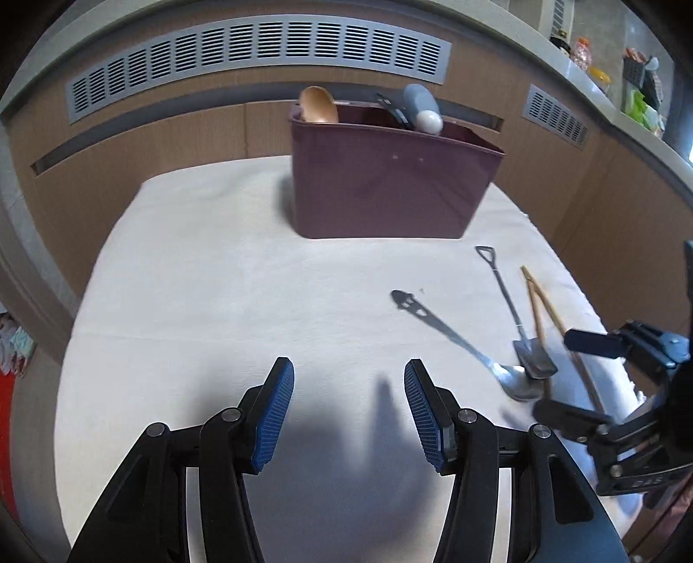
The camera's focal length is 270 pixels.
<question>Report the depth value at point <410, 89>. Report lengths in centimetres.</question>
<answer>The camera is separated from point <410, 89> by 18.7 cm.</answer>
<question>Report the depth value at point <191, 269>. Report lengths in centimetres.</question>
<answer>The camera is separated from point <191, 269> by 19.1 cm.</answer>
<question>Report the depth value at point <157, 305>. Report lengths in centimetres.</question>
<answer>The camera is separated from point <157, 305> by 16.5 cm.</answer>
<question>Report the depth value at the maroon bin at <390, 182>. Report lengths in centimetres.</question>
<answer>The camera is separated from the maroon bin at <390, 182> by 19.4 cm.</answer>
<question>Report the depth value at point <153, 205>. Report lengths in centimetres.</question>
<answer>The camera is separated from point <153, 205> by 24.4 cm.</answer>
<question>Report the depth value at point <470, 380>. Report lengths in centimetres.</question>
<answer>The camera is separated from point <470, 380> by 15.8 cm.</answer>
